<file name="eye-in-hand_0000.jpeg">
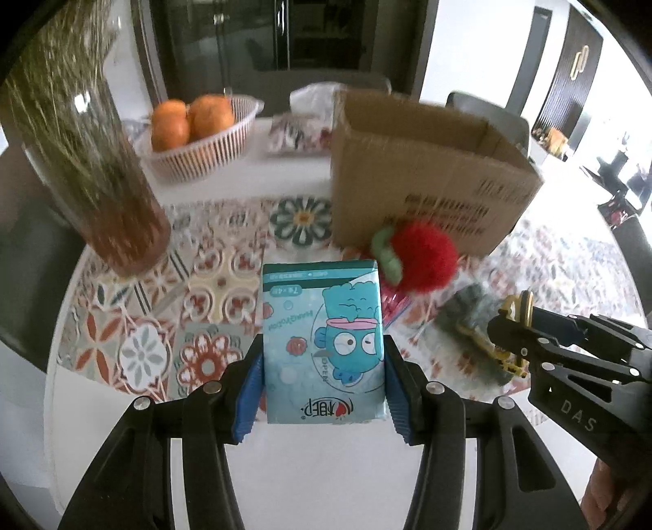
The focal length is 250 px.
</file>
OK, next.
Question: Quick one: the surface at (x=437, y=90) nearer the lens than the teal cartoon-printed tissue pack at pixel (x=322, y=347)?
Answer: No.

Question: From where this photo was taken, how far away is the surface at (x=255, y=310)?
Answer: 26.4 cm, roughly.

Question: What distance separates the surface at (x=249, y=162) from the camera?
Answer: It's roughly 40.2 cm from the lens.

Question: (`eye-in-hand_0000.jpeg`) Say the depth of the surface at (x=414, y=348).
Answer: Roughly 24.6 cm from the viewpoint.

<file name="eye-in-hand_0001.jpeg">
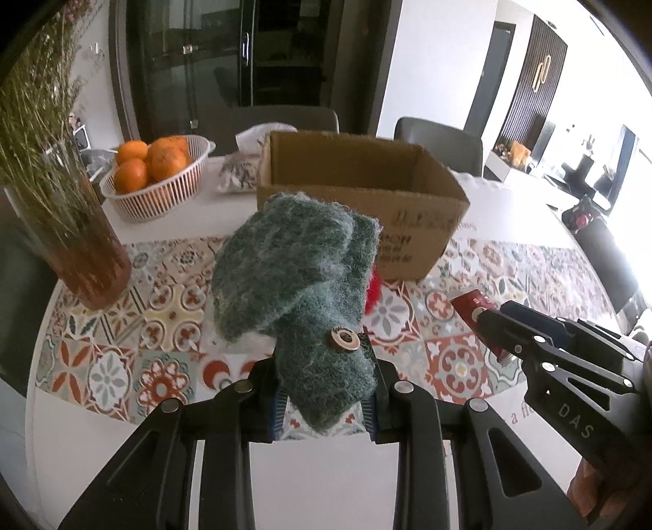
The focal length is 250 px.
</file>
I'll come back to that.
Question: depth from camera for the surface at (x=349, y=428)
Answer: Estimated at 23.0 cm.

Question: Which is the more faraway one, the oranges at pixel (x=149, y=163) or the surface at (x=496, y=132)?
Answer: The more distant is the surface at (x=496, y=132).

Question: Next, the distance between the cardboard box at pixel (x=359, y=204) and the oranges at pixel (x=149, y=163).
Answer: Straight line: 38.3 cm.

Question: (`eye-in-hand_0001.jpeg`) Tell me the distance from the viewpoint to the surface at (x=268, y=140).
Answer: 28.5 cm.

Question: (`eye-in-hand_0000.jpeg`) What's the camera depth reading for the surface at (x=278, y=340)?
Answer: Maybe 9.9 cm.

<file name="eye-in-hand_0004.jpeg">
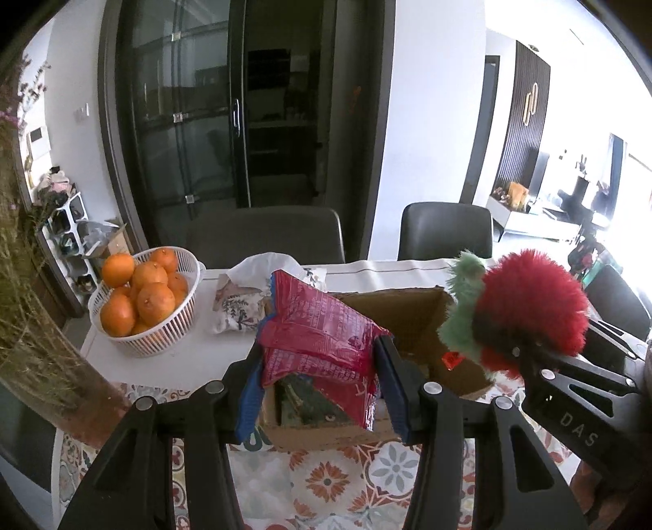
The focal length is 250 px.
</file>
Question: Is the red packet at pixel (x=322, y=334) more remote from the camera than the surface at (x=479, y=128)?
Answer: No.

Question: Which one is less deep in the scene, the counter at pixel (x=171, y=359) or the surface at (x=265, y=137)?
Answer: The counter at pixel (x=171, y=359) is nearer.

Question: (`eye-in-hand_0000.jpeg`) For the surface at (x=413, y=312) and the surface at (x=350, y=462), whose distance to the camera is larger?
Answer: The surface at (x=413, y=312) lies farther out.

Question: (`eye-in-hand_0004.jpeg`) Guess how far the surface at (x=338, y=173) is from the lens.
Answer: It's roughly 147.8 cm from the lens.

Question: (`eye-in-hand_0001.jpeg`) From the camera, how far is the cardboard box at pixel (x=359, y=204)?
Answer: About 23.4 cm.

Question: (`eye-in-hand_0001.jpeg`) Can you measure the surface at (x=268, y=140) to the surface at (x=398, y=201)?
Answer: That's roughly 18.6 cm.

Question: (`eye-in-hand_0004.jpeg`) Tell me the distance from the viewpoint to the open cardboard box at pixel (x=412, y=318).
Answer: That's 32.9 cm.

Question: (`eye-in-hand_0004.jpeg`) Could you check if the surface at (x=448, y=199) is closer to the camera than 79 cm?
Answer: No.

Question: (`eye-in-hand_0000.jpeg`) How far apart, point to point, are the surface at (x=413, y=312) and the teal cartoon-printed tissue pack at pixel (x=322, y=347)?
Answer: Straight line: 19.7 cm.

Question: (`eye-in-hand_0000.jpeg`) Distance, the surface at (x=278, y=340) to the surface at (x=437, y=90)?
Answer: Looks like 155.0 cm.

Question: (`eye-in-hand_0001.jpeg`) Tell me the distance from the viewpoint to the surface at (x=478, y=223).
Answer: It's 48.3 cm away.

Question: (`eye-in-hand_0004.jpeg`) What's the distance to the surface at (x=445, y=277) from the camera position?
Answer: About 56.0 cm from the camera.

